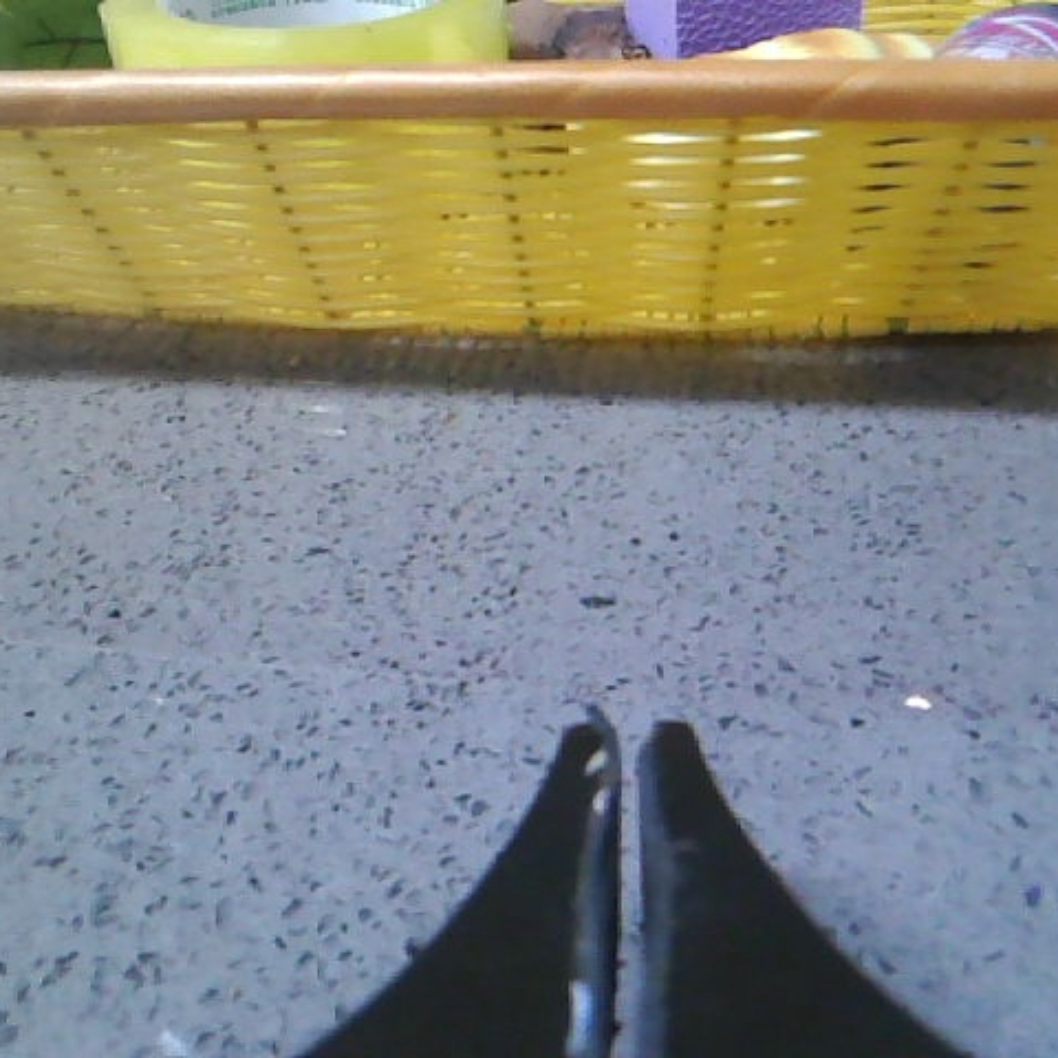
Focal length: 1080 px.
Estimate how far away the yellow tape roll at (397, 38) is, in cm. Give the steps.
True size ≈ 10.6 cm
Edges: (106, 34), (505, 34)
Apparent size = 505 - 106 = 399 px
Depth = focal length * true size / apparent size = 1080 * 10.6 / 399 = 28.7 cm
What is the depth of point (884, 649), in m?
0.18
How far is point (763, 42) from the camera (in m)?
0.29
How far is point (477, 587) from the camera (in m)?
0.20
